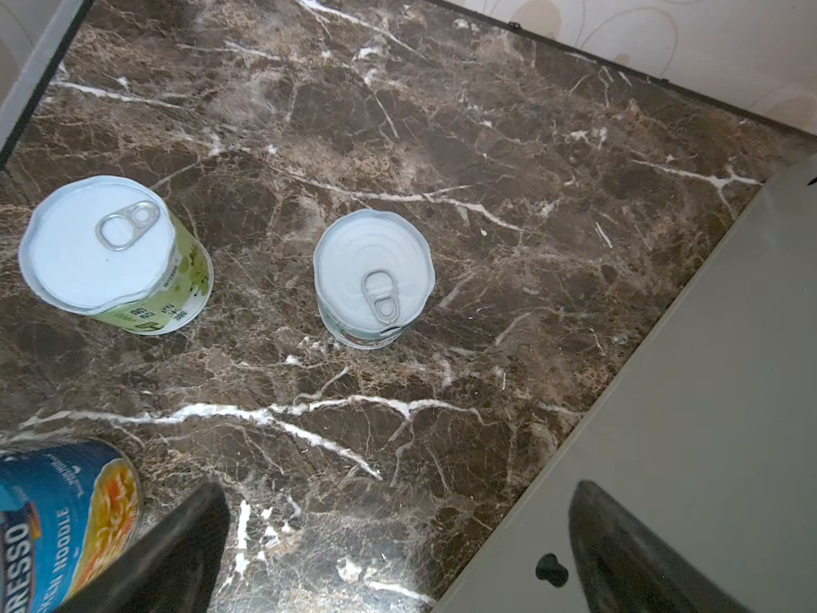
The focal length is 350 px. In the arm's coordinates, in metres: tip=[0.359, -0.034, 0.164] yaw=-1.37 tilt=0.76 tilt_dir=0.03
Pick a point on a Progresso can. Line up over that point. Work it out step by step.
Progresso can: at (22, 520)
Where the gripper would land: (356, 450)
Offset right in the image ~ -0.136 m
Offset up in the image ~ -0.014 m
Image right, in the arm's axes = (cos(yaw), sin(yaw)) = (cos(-1.37), sin(-1.37)) = (0.199, -0.980)
Image up, in the arm's axes = (-sin(yaw), cos(yaw)) = (0.980, 0.199)
Move = offset right * image right + offset up * image up = -0.136 * (0.199, -0.980) + (-0.014) * (0.980, 0.199) = (-0.041, 0.130) m
Target = tip + move = (0.359, -0.034) + (-0.041, 0.130) = (0.318, 0.096) m
Distance to move = sqrt((-0.041)**2 + 0.130**2) = 0.136 m
Already lined up (within 0.02 m)? 0.136 >= 0.02, so no
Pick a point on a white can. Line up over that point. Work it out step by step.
White can: at (111, 260)
Where the gripper would land: (356, 450)
Offset right in the image ~ -0.139 m
Offset up in the image ~ 0.099 m
Image right, in the arm's axes = (cos(yaw), sin(yaw)) = (cos(-1.37), sin(-1.37)) = (0.199, -0.980)
Image up, in the arm's axes = (-sin(yaw), cos(yaw)) = (0.980, 0.199)
Move = offset right * image right + offset up * image up = -0.139 * (0.199, -0.980) + 0.099 * (0.980, 0.199) = (0.069, 0.156) m
Target = tip + move = (0.359, -0.034) + (0.069, 0.156) = (0.428, 0.122) m
Distance to move = sqrt(0.069**2 + 0.156**2) = 0.171 m
Already lined up (within 0.02 m)? 0.171 >= 0.02, so no
